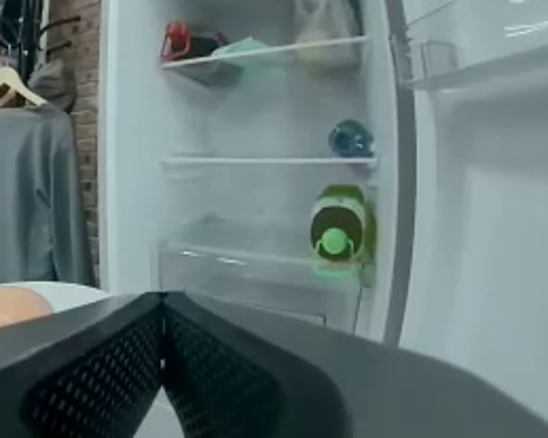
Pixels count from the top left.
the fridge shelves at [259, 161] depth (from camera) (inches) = 33
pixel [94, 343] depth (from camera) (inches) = 3
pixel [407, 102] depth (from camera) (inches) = 12
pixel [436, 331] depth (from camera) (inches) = 12
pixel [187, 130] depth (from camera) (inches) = 28
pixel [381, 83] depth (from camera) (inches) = 18
